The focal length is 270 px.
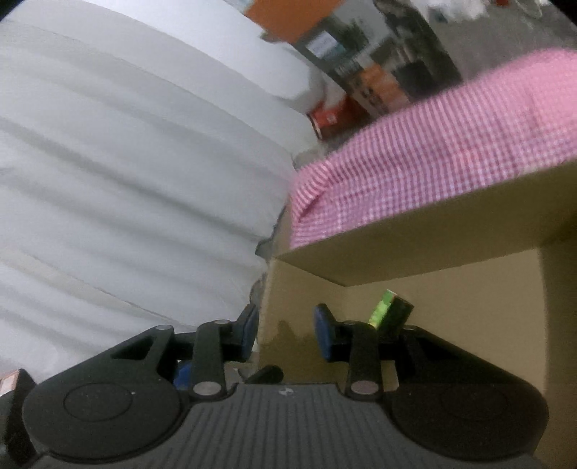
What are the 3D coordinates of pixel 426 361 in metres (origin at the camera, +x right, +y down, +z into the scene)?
(0.039, 0.033, 0.062)

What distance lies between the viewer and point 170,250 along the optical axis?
1.017 metres

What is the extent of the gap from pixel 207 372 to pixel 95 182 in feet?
3.487

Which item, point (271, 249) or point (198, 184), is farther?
point (271, 249)

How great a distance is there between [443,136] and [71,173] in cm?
111.3

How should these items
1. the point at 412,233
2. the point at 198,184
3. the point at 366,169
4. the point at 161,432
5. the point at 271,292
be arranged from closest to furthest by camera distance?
the point at 161,432
the point at 412,233
the point at 271,292
the point at 366,169
the point at 198,184

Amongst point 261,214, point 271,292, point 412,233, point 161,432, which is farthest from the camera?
point 261,214

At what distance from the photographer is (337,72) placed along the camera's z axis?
84.1cm

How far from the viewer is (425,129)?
29.7 cm

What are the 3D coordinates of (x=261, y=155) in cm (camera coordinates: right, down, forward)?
(-11.8, -43.4, 129.5)

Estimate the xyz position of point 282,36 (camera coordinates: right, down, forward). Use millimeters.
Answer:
(-9, -686, 702)

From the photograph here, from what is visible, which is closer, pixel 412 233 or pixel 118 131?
pixel 412 233

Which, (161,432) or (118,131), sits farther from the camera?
(118,131)

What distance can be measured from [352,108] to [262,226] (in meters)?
0.710

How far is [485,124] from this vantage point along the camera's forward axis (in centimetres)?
23.1

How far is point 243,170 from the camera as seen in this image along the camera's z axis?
1234mm

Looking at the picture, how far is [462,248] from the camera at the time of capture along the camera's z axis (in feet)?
0.646

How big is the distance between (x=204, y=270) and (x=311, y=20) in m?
1.051

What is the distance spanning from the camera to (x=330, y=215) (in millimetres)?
391

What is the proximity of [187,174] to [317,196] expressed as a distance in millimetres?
826

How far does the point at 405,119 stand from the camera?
0.331m

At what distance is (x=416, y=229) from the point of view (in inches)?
7.40

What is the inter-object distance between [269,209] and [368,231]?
1146 millimetres
